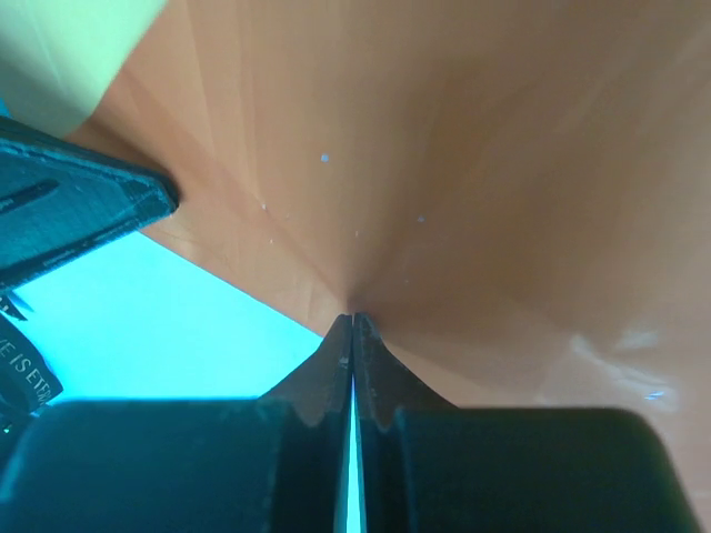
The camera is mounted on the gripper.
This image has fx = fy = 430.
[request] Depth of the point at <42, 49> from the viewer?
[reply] Roughly 13.9 centimeters
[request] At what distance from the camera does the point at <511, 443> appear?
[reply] Roughly 3.1 centimeters
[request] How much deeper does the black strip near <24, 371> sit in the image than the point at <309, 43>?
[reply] Roughly 20.9 centimeters
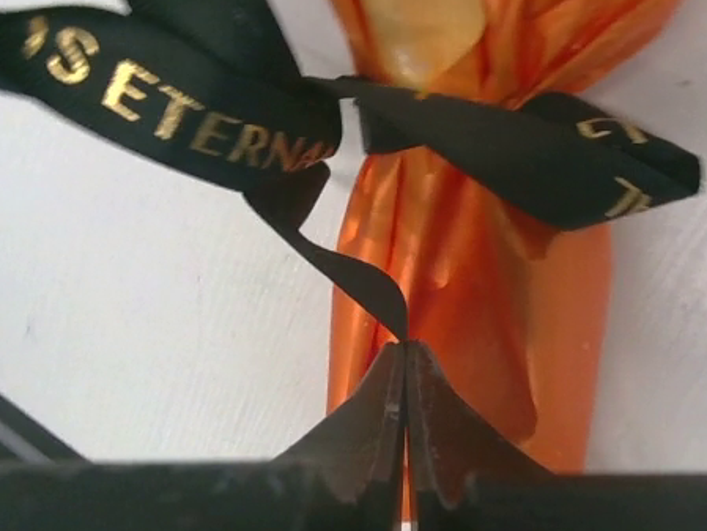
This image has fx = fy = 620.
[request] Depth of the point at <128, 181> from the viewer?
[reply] Roughly 26.6 centimeters
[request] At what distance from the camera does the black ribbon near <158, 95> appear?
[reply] Roughly 11.2 centimeters
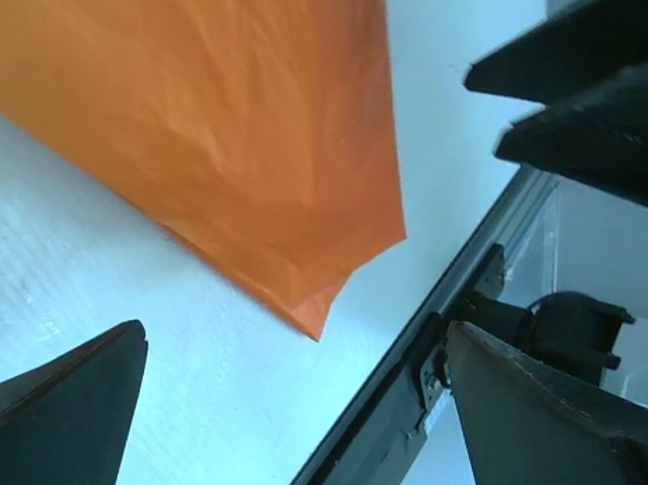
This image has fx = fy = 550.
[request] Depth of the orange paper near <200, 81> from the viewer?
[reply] Roughly 25.3 centimeters
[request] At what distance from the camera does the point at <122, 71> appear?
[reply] Roughly 22.1 centimeters
